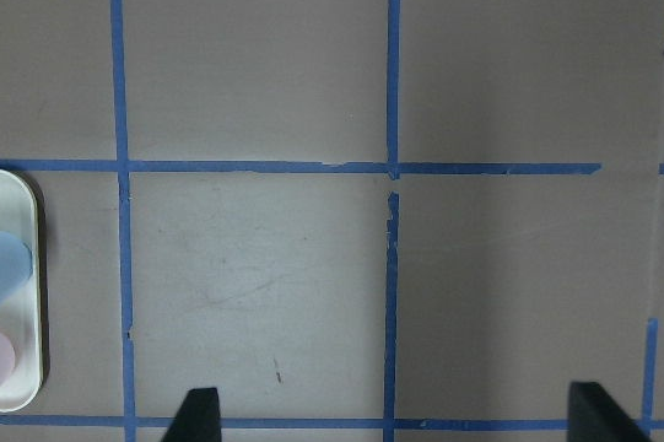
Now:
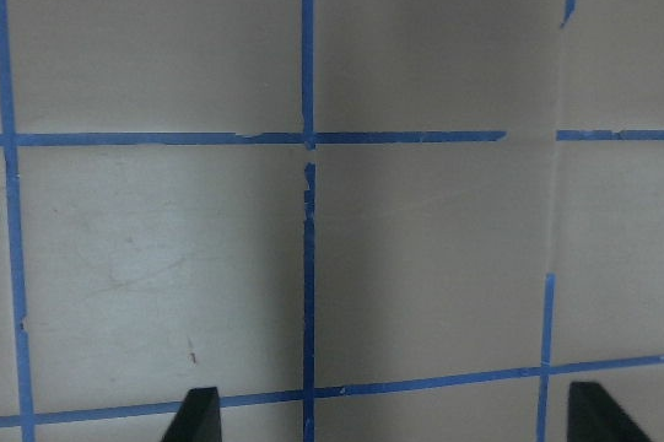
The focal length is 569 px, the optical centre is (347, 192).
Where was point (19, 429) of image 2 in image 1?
[122, 429]
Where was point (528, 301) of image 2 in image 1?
[627, 345]
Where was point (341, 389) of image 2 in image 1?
[422, 423]
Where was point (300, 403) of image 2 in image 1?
[379, 432]
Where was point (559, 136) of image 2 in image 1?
[662, 170]
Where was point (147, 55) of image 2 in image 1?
[245, 90]
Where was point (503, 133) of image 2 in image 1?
[599, 165]
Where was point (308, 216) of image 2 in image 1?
[391, 245]
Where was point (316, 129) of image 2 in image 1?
[400, 159]
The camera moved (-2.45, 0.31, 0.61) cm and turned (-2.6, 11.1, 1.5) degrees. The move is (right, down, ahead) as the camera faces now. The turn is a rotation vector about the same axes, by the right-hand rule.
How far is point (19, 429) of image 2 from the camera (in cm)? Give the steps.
Same point in image 1: (122, 429)
Lens distortion: small
Corrected for the turn = (122, 429) rotated by (2.6, -11.1, -1.5) degrees = (-5, 429)
Disparity in x = -5 − 19 = -24 px
Pixels from centre = -5 − 347 = -352 px
Depth = (focal length × move right − pixels from centre × move ahead) ÷ disparity = (569 × (-2.45) − (-352) × 0.61) ÷ (-24) = (-1394.05 − (-214.72)) ÷ (-24) = -1179.33 ÷ (-24) = 49.1 cm
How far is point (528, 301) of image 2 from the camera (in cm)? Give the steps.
Same point in image 1: (627, 345)
Lens distortion: small
Corrected for the turn = (627, 345) rotated by (2.6, -11.1, -1.5) degrees = (502, 302)
Disparity in x = 502 − 528 = -26 px
Pixels from centre = 502 − 347 = 155 px
Depth = (focal length × move right − pixels from centre × move ahead) ÷ disparity = (569 × (-2.45) − 155 × 0.61) ÷ (-26) = (-1394.05 − 94.55) ÷ (-26) = -1488.6 ÷ (-26) = 57.3 cm
